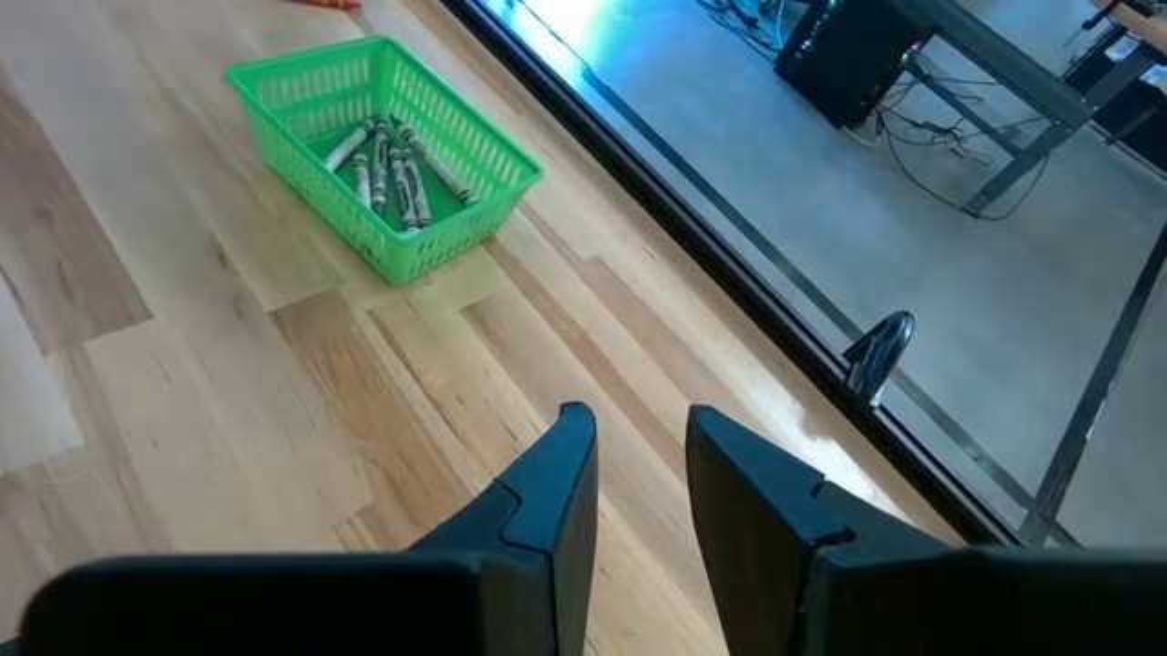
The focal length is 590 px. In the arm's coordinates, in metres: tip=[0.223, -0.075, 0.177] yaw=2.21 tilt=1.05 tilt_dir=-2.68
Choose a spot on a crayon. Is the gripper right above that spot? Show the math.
Crayon: at (354, 139)
Where the gripper would land: (485, 632)
Error right in the picture ≈ -0.123 m
Error up in the picture ≈ 0.284 m
Picture right, in the arm's axes = (cos(yaw), sin(yaw)) = (cos(2.21), sin(2.21)) = (-0.597, 0.803)
Picture up, in the arm's axes = (-sin(yaw), cos(yaw)) = (-0.803, -0.597)
Move = error right · picture right + error up · picture up = -0.123 · (-0.597, 0.803) + 0.284 · (-0.803, -0.597) = (-0.155, -0.268) m
Target = tip + move = (0.223, -0.075) + (-0.155, -0.268) = (0.068, -0.343) m
Distance to move = √((-0.155)² + (-0.268)²) = 0.310 m
Lined up (within 0.02 m)? 0.310 ≥ 0.02, so no
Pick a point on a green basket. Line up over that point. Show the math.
Green basket: at (318, 90)
Where the gripper would land: (485, 632)
Error right in the picture ≈ -0.146 m
Error up in the picture ≈ 0.289 m
Picture right, in the arm's axes = (cos(yaw), sin(yaw)) = (cos(2.21), sin(2.21)) = (-0.597, 0.803)
Picture up, in the arm's axes = (-sin(yaw), cos(yaw)) = (-0.803, -0.597)
Move = error right · picture right + error up · picture up = -0.146 · (-0.597, 0.803) + 0.289 · (-0.803, -0.597) = (-0.145, -0.290) m
Target = tip + move = (0.223, -0.075) + (-0.145, -0.290) = (0.078, -0.365) m
Distance to move = √((-0.145)² + (-0.290)²) = 0.324 m
Lined up to begin with (within 0.02 m)? 0.324 ≥ 0.02, so no
